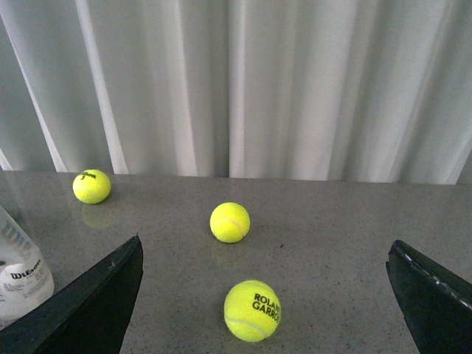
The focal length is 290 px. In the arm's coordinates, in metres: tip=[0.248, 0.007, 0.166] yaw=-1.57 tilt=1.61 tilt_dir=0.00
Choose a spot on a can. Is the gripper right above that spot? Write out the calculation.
Can: pixel (18, 269)
Spot straight below the gripper: below the image
Offset right in the image ≈ -0.270 m
Offset up in the image ≈ 0.175 m
Image right, in the arm's axes = (cos(yaw), sin(yaw)) = (cos(-1.57), sin(-1.57)) = (0.001, -1.000)
Image up, in the arm's axes = (-sin(yaw), cos(yaw)) = (1.000, 0.001)
Move = offset right × image right + offset up × image up = -0.270 × (0.001, -1.000) + 0.175 × (1.000, 0.001) = (0.175, 0.270) m
Target = tip + move = (0.248, 0.007) + (0.175, 0.270) = (0.423, 0.277) m
Length of the move = √(0.175² + 0.270²) = 0.322 m
Lined up (within 0.02 m)? 0.322 ≥ 0.02, so no
